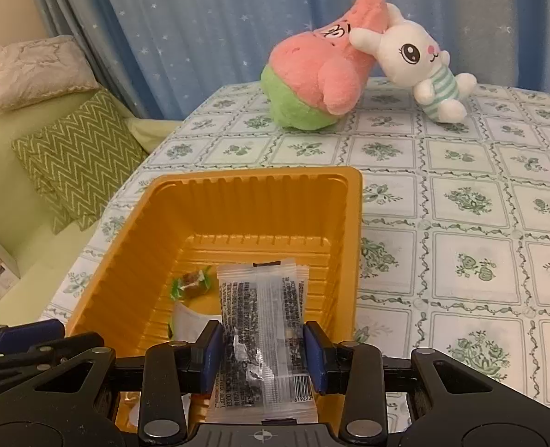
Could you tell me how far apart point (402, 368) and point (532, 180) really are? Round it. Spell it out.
thirty-eight centimetres
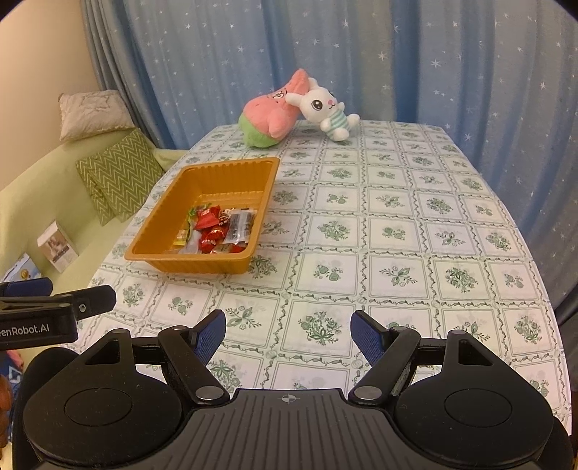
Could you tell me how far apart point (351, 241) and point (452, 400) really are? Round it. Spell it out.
thirty-eight centimetres
